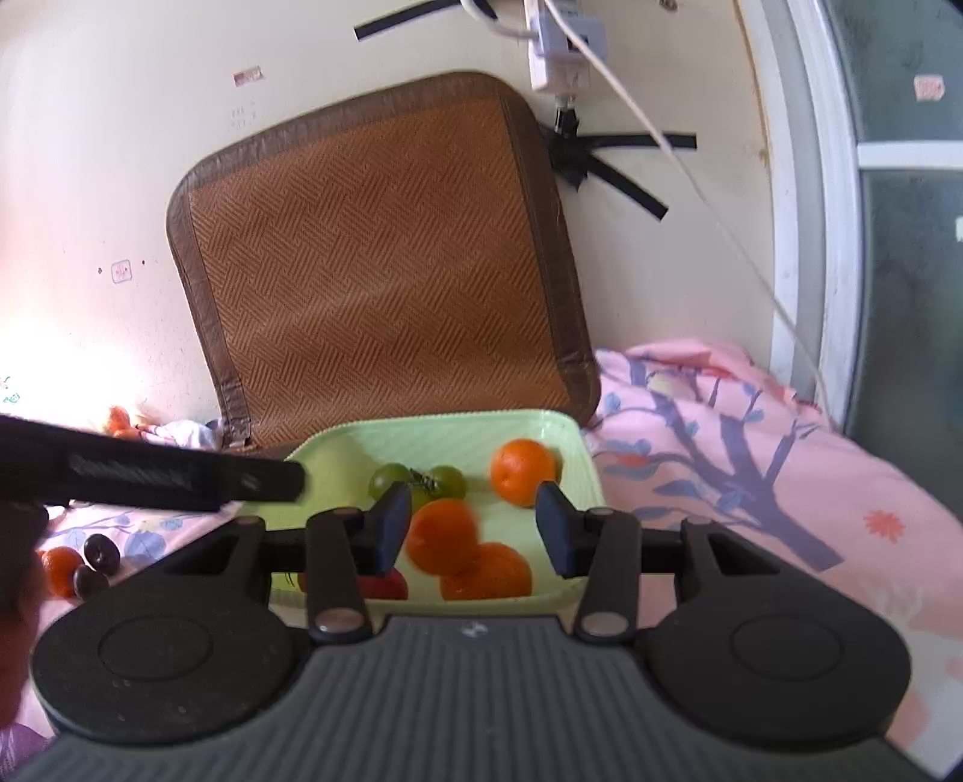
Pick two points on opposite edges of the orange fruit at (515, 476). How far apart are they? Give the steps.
Physical span ≈ 3.9 cm
Endpoints: (499, 496), (543, 446)
Apparent span = √((543 - 499)² + (496 - 446)²) = 67 px
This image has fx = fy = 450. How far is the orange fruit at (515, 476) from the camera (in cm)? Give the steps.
Depth = focal length · physical span / apparent span = 450 · 3.9 / 67 = 26.2 cm
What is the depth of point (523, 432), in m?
0.282
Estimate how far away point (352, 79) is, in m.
0.344
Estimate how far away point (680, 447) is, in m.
0.303
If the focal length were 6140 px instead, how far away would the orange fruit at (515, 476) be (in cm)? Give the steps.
Depth = focal length · physical span / apparent span = 6140 · 3.9 / 67 = 357.4 cm
